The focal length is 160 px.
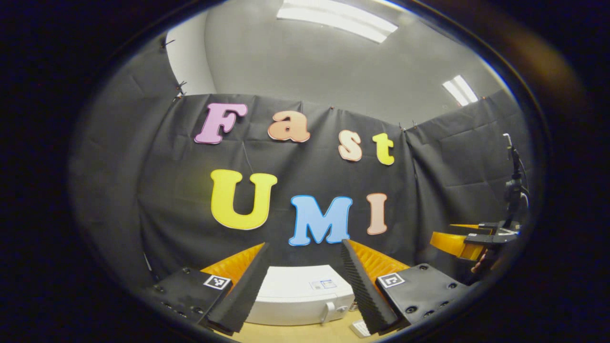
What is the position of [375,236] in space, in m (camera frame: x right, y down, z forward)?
(0.470, 0.461, 0.852)

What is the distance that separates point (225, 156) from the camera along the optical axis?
2.477ft

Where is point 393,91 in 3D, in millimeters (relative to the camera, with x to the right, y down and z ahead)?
(1400, -1482, 1738)

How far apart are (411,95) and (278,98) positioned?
2.193 meters

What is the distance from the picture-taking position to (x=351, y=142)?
40.02 inches

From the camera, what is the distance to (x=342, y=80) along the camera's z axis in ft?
6.043

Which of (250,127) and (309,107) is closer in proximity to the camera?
(250,127)

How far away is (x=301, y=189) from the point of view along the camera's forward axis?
824mm

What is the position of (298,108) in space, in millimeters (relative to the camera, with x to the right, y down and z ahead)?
(-44, -544, 1018)

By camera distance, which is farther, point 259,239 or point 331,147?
point 331,147

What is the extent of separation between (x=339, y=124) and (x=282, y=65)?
1.621 metres

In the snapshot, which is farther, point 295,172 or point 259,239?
point 295,172

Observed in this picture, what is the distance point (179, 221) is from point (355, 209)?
39.61 inches

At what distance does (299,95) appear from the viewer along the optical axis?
226.4 cm

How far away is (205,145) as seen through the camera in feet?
2.387

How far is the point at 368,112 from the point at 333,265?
8.673 feet

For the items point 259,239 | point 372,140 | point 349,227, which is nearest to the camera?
point 259,239

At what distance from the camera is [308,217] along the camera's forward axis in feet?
2.580

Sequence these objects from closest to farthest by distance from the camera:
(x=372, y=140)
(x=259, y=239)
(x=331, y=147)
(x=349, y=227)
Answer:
(x=259, y=239)
(x=349, y=227)
(x=331, y=147)
(x=372, y=140)

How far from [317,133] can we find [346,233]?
73.8cm

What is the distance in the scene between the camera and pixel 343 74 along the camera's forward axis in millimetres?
1715

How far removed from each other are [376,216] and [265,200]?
2.306 feet

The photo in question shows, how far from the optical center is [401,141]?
1208mm
